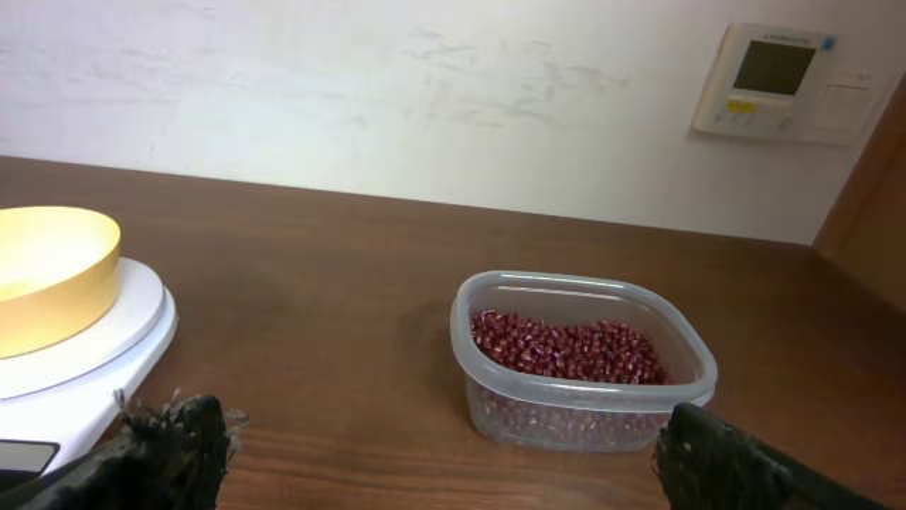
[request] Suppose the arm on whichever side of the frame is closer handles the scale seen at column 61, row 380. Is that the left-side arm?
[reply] Yes.
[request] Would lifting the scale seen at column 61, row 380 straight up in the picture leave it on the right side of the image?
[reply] No.
